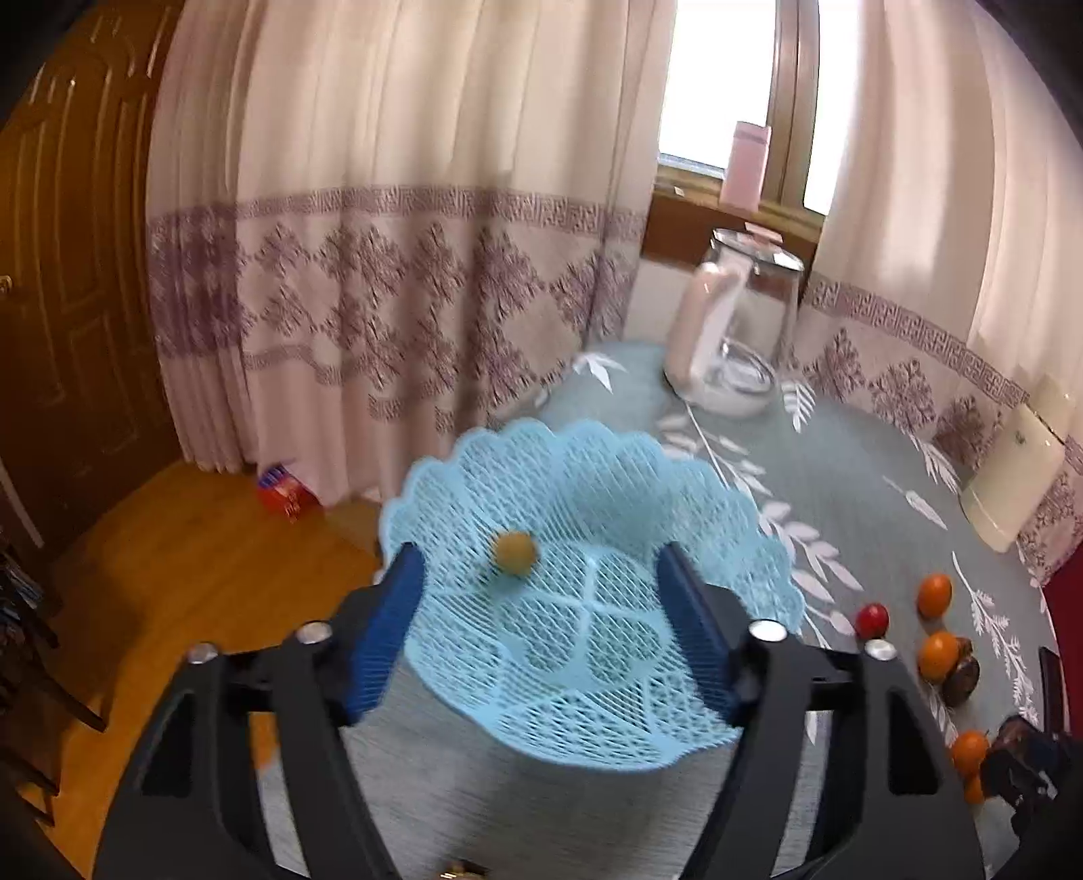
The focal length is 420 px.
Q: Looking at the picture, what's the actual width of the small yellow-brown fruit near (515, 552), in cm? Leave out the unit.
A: 2.6
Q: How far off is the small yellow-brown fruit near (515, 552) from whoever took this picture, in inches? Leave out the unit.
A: 9.0
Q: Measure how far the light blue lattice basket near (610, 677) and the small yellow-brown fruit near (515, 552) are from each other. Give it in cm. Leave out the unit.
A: 8.7
